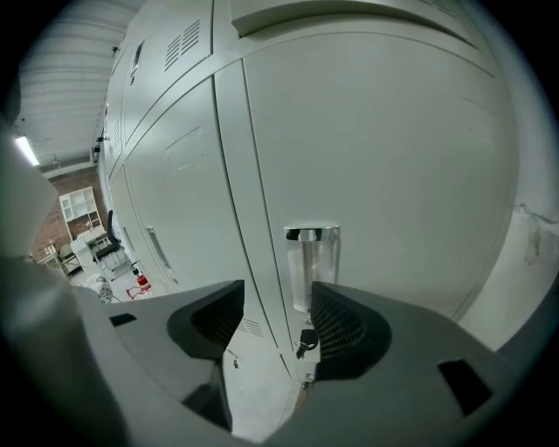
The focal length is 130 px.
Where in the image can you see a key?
(305, 339)

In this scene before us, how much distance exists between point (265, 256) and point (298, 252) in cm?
3.3

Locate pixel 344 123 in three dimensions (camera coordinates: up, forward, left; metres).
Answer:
(0.062, 0.068, -0.042)

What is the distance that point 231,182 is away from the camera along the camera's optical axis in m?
0.107

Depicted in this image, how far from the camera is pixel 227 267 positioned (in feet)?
0.486

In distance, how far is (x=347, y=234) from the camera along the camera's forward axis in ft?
0.306

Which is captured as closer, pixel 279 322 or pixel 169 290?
pixel 279 322

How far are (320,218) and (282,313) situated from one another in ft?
0.453

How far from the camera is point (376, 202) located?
79 mm

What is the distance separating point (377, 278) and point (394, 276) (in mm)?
16

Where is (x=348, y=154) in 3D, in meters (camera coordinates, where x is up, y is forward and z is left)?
(0.043, 0.074, -0.045)

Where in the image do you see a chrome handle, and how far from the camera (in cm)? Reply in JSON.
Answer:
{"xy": [313, 262], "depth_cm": 10.9}

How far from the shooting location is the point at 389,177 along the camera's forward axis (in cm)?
7.0

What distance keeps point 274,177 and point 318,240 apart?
59mm

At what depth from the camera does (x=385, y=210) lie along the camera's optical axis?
78 millimetres

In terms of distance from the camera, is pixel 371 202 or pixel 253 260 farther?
pixel 253 260

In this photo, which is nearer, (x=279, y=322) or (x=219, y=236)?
(x=219, y=236)

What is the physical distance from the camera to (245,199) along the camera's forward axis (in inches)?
4.30

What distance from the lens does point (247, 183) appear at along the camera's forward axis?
10.3cm
